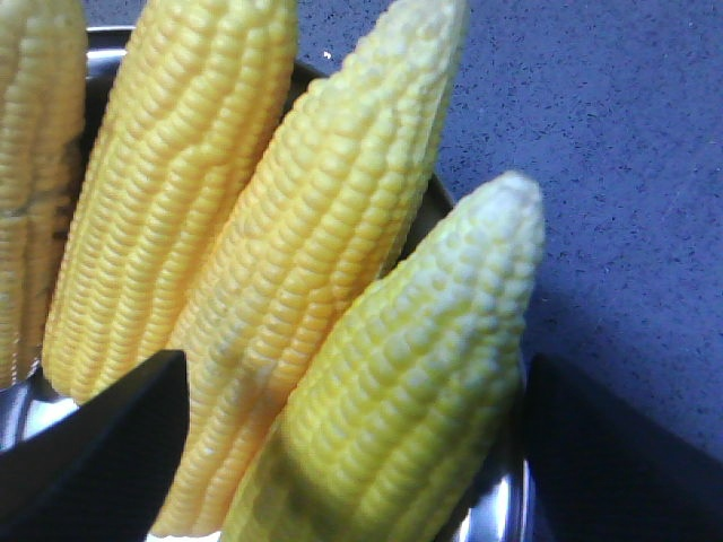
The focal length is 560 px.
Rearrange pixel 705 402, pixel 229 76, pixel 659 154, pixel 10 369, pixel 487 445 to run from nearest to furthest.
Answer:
1. pixel 487 445
2. pixel 229 76
3. pixel 10 369
4. pixel 705 402
5. pixel 659 154

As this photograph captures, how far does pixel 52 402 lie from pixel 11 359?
0.029m

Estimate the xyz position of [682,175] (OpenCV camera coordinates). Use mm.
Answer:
(166, -40, 301)

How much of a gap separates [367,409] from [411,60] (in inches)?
2.90

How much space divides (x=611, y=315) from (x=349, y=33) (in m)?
0.219

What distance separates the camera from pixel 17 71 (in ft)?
0.435

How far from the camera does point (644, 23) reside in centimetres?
33.6

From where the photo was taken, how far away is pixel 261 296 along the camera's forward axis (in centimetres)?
13.6

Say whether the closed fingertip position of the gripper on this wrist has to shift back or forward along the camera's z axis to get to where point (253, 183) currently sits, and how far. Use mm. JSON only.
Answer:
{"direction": "forward", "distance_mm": 21}

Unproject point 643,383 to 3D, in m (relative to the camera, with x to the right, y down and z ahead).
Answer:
(0.128, 0.061, 0.265)

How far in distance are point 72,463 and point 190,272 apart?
0.087m

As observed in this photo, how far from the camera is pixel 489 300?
10.0 centimetres

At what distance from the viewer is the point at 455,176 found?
304mm

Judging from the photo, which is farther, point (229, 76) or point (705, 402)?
point (705, 402)

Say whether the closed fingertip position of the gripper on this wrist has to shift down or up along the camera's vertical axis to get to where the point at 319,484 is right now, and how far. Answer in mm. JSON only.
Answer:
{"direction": "down", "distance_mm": 19}

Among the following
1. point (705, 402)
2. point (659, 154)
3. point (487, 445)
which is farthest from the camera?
point (659, 154)

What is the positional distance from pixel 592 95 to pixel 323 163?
0.247 meters

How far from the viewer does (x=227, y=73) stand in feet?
0.445

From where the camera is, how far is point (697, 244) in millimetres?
288

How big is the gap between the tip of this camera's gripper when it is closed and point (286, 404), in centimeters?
2.6

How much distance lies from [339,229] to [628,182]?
229mm

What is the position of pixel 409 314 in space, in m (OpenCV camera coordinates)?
(0.008, 0.012, 0.106)

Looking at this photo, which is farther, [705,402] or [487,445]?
[705,402]

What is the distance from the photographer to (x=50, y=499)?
6.5 cm

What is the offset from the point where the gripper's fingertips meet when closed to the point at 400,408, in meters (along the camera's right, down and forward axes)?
(0.006, 0.000, -0.012)

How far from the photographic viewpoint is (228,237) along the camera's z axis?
143 millimetres

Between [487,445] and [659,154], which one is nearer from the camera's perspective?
[487,445]
